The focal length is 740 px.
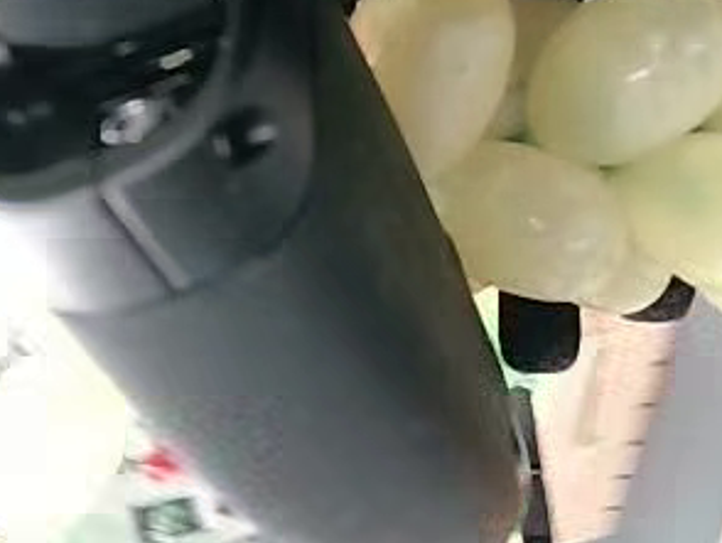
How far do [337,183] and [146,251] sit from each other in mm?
14

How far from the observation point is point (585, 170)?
96 mm

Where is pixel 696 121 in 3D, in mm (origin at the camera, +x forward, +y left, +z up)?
(90, -43, 19)

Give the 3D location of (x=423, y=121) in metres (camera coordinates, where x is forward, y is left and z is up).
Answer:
(0.088, -0.008, 0.018)

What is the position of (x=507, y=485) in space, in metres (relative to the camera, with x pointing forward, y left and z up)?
(0.082, -0.016, -0.023)

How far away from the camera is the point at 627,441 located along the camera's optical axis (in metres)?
0.807

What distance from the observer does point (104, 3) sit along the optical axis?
5.1 cm

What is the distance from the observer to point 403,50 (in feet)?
0.277

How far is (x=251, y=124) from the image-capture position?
0.162ft

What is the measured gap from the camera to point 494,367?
8.1cm

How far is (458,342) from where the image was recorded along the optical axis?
7.1 cm

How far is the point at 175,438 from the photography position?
0.215 feet

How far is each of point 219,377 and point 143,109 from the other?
21mm

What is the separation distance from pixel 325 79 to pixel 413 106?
0.113 ft

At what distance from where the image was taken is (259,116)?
5.0 centimetres

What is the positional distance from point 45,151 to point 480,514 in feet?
0.180
